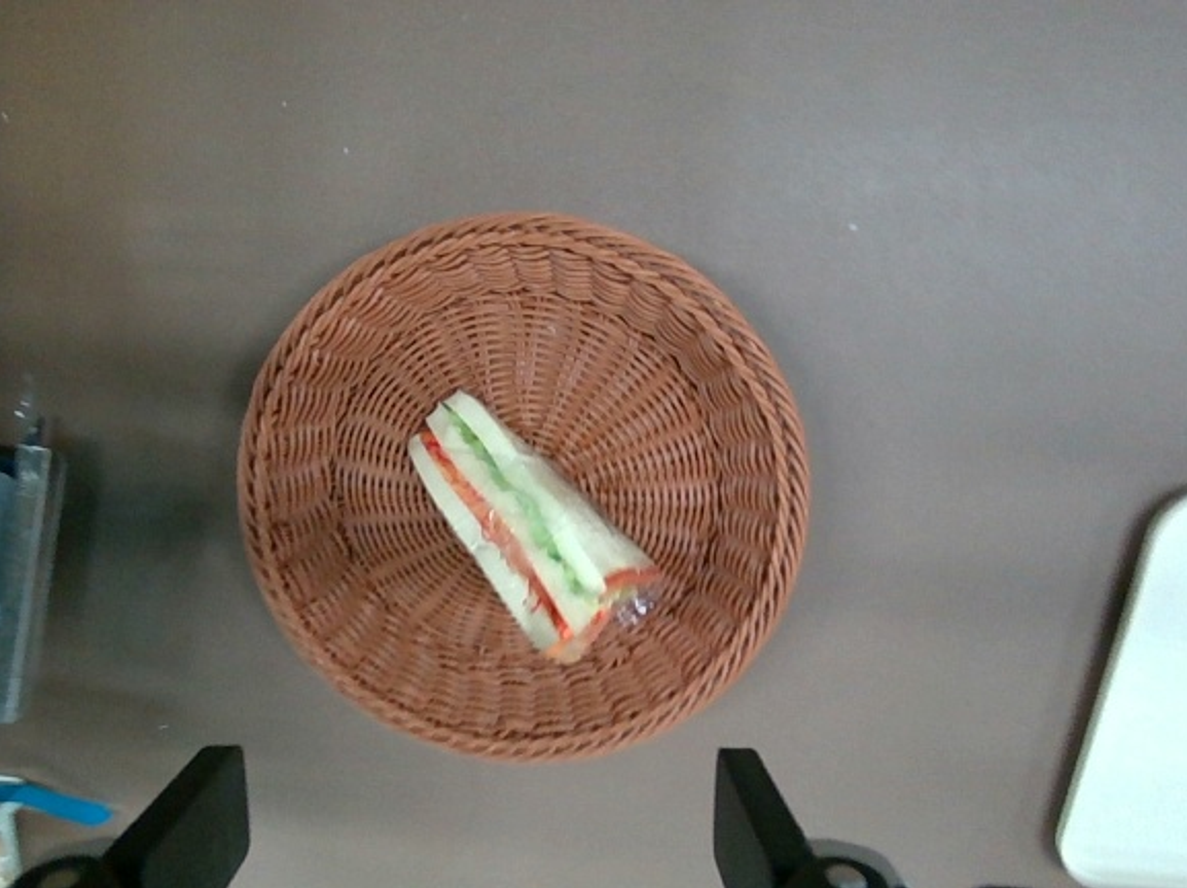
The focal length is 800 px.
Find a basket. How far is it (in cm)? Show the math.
Pixel: (708, 373)
Endpoints: (237, 487), (809, 487)
Size in pixels = 809 − 237 = 572 px
Physical size ≈ 29.1 cm
Depth = focal length × physical size / size in pixels = 800 × 29.1 / 572 = 40.7 cm
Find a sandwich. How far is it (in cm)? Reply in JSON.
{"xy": [529, 529], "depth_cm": 36.8}
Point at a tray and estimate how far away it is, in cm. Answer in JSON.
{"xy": [1138, 718], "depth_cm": 47.9}
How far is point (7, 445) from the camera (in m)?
0.47
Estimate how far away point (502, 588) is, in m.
0.36
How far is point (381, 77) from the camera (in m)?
0.40
